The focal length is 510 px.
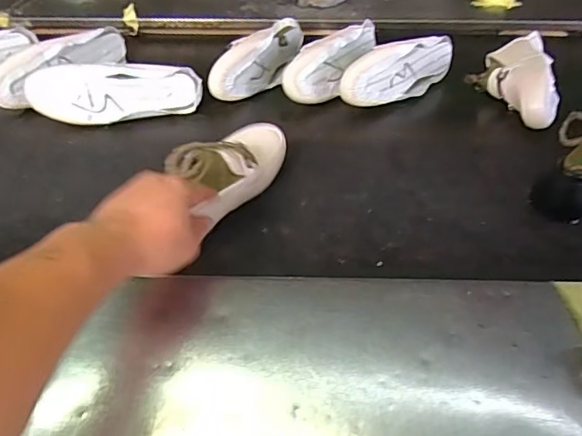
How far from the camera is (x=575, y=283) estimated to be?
0.47 metres

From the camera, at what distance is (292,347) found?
41.5 centimetres

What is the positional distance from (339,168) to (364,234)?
0.13m

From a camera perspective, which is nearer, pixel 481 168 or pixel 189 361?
pixel 189 361

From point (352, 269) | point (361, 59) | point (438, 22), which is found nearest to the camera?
point (352, 269)

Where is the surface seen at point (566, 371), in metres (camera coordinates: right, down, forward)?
(0.220, 0.122, 0.402)

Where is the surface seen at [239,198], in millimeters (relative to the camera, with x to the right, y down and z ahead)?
(-59, -23, 582)

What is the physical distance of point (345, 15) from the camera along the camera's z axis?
1.05m

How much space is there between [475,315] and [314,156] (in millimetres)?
342

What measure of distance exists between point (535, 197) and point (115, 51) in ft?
2.36

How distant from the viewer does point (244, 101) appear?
2.687 ft

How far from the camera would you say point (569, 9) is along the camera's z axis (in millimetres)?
1144

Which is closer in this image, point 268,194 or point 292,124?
point 268,194

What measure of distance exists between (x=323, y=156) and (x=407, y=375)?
378 mm

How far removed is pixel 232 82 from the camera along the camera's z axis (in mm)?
786

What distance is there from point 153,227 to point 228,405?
0.15m

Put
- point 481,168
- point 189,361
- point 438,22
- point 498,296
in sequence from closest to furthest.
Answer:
point 189,361 → point 498,296 → point 481,168 → point 438,22

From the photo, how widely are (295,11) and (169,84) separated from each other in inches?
16.69

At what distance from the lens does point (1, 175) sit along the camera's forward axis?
0.67 meters

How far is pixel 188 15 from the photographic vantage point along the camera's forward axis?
104.2cm

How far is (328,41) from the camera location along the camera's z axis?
817 millimetres

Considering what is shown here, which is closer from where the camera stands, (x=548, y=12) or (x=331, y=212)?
(x=331, y=212)

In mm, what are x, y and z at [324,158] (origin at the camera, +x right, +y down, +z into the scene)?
(47, -83, 702)
